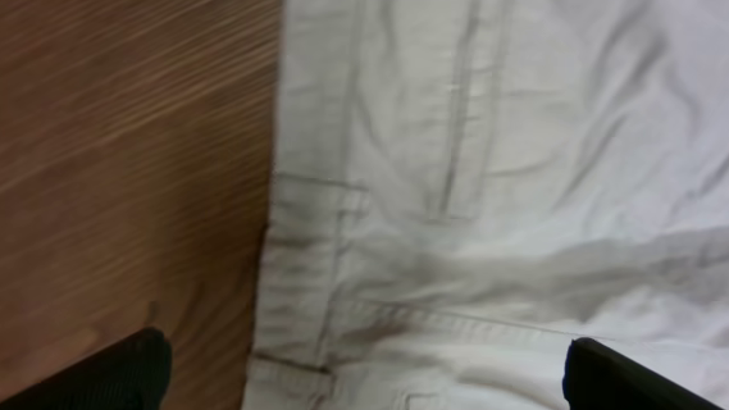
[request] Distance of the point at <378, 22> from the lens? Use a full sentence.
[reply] From the lens, the point at <378, 22> is about 8.8 in away.
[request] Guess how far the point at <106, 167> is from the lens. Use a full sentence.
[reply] The point at <106, 167> sits 9.1 in from the camera.
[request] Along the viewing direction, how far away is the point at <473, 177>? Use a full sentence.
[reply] The camera sees the point at <473, 177> at a depth of 9.3 in.
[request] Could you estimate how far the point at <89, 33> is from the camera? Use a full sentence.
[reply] From where the picture was taken, the point at <89, 33> is about 8.7 in away.
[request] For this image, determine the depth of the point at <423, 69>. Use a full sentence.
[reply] From the viewpoint of this photo, the point at <423, 69> is 9.0 in away.
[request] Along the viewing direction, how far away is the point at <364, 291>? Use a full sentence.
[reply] In this image, the depth of the point at <364, 291> is roughly 9.6 in.
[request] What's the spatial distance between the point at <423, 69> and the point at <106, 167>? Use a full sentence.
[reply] Going straight from the point at <423, 69> to the point at <106, 167> covers 7.2 in.
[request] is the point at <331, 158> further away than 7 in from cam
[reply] Yes
